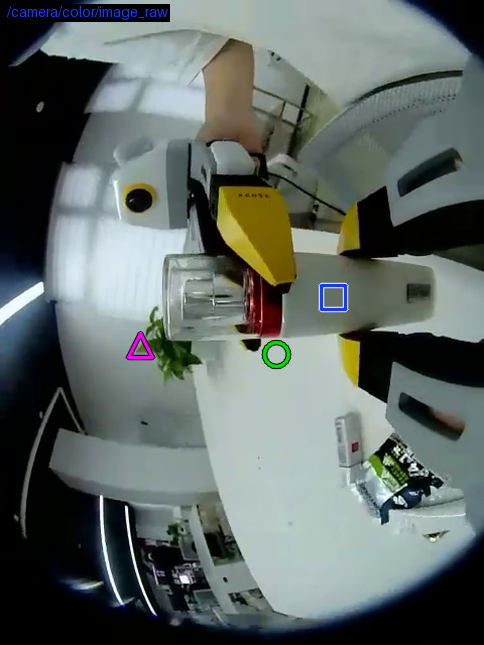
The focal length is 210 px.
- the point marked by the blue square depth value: 0.086m
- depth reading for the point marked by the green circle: 0.501m
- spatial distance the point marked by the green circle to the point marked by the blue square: 0.435m
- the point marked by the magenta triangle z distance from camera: 0.937m
